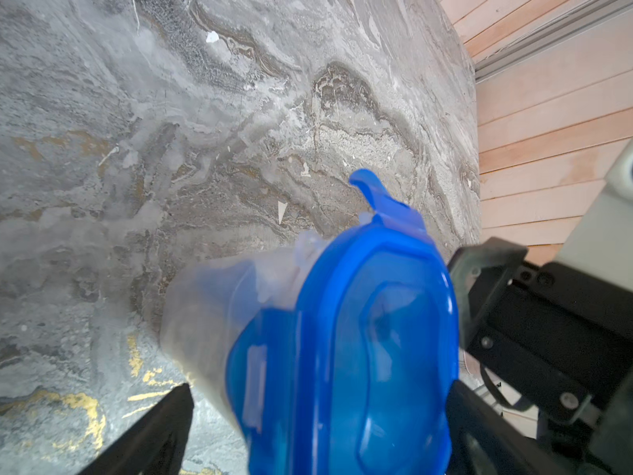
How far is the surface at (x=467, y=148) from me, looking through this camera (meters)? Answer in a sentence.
The surface at (x=467, y=148) has a depth from the camera of 0.577 m.
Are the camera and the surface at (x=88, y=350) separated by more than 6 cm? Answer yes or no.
Yes
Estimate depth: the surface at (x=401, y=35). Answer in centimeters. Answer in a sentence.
In camera coordinates, the surface at (x=401, y=35) has a depth of 41.4 cm.
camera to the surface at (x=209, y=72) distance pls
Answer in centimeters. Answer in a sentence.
From the viewpoint of this photo, the surface at (x=209, y=72) is 20.0 cm away.
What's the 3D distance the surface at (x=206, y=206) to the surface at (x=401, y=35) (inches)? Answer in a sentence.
Going straight from the surface at (x=206, y=206) to the surface at (x=401, y=35) covers 16.1 in.
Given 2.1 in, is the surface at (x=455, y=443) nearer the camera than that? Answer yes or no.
No
